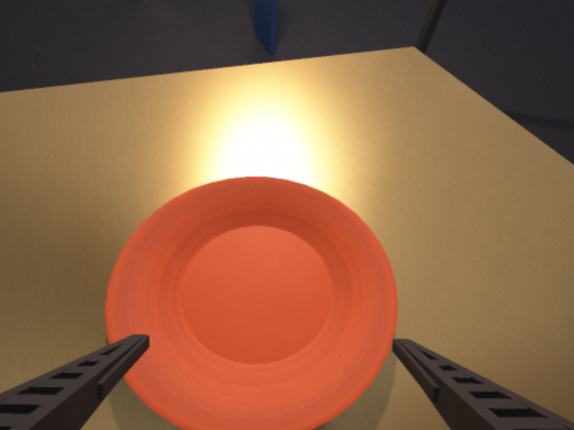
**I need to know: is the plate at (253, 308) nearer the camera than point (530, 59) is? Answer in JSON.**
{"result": true}

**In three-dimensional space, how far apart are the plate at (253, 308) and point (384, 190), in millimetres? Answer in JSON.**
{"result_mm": 182}

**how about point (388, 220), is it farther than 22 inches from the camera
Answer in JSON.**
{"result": false}

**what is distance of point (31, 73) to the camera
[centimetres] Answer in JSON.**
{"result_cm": 154.1}

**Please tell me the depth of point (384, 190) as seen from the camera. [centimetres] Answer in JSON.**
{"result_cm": 31.6}

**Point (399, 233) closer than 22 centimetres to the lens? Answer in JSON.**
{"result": false}

